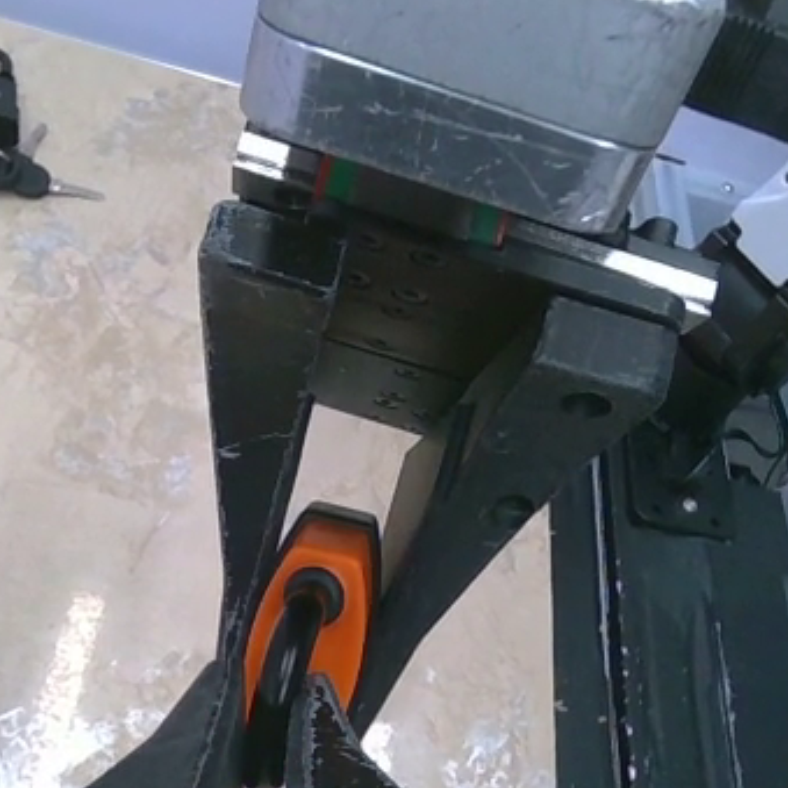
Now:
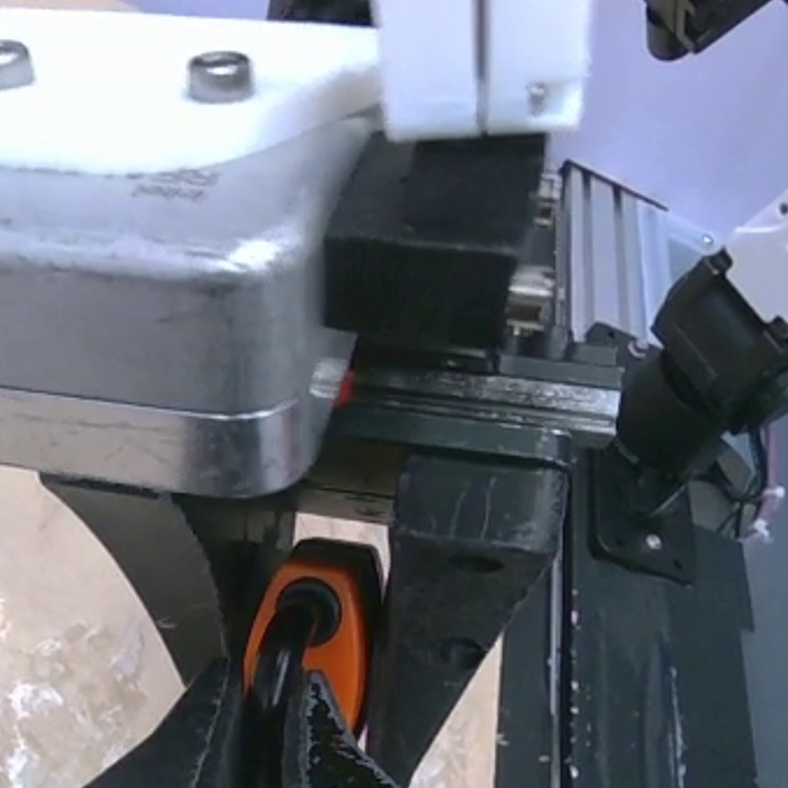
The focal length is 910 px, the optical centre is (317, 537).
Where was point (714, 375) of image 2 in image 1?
[728, 345]
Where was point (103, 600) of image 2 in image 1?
[191, 627]
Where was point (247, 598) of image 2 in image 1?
moved
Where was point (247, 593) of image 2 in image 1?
moved
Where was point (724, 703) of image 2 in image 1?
[770, 649]
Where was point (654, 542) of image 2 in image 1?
[690, 505]
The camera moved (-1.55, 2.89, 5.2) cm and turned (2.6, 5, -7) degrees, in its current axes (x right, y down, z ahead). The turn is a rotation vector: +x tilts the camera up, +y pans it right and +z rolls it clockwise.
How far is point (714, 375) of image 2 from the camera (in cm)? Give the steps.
Match in image 1: (728, 345)
Lens distortion: small
Corrected for the turn = (728, 345) rotated by (-2.6, -5, 7) degrees = (650, 438)
Parallax in x = 650 - 714 = -64 px
Pixels from centre = 650 - 317 = 333 px
Depth = (focal length * move right - pixels from centre * move ahead) / parallax = (910 * (-1.55) - 333 * 5.2) / (-64) = (-1410.5 - 1731.6) / (-64) = -3142.1 / (-64) = 49.1 cm
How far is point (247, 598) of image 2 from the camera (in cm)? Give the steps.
Match in image 1: it moved, so can't triangulate
Depth ≈ 16.8 cm
